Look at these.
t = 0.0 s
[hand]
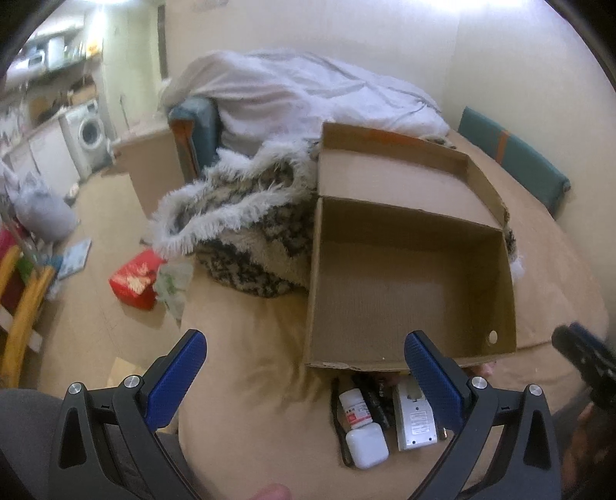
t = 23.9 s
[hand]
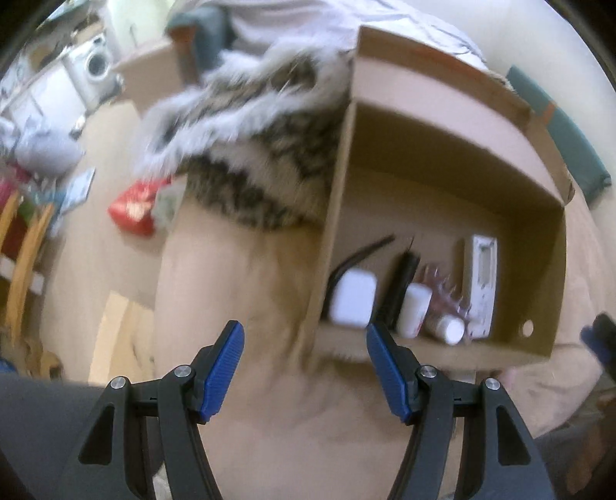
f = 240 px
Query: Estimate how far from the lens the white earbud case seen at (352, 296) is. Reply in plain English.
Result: Somewhere near 221 mm.
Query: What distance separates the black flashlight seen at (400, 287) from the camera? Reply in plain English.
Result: I'd say 224 mm.
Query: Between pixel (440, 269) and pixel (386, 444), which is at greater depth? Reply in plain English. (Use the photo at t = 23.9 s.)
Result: My answer is pixel (440, 269).
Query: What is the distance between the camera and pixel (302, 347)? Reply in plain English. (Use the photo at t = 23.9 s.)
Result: Maybe 217 mm.
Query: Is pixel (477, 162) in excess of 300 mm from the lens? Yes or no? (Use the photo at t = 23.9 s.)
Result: no
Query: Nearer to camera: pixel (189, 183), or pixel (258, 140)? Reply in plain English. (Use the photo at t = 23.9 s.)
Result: Pixel (258, 140) is nearer.
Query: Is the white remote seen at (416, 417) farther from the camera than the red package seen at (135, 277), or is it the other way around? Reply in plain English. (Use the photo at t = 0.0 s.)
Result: The red package is farther.
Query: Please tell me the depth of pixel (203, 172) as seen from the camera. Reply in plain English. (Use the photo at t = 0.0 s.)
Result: Roughly 380 mm.
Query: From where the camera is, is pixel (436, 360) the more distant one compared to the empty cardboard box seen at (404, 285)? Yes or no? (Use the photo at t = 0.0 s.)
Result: no
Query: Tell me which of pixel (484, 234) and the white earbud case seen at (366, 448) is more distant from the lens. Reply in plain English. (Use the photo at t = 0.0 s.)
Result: pixel (484, 234)
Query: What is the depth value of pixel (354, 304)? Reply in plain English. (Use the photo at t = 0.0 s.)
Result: It's about 323 mm away.
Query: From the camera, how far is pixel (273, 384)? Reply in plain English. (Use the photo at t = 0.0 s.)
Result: Pixel (273, 384) sits about 260 mm away.
